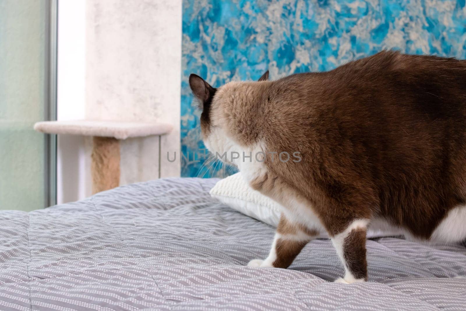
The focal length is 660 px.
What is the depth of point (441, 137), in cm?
97.5
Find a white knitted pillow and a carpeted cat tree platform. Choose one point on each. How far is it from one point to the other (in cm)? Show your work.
White knitted pillow: at (264, 203), depth ≈ 129.0 cm
Carpeted cat tree platform: at (104, 143), depth ≈ 205.9 cm
Offset across the image ≈ 48.4 cm
Depth offset = 205.9 - 129.0 = 76.9 cm
Total distance = sqrt(offset across the image^2 + depth offset^2) = sqrt(48.4^2 + 76.9^2) = 90.9 cm
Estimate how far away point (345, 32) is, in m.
2.10
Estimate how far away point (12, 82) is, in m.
1.94
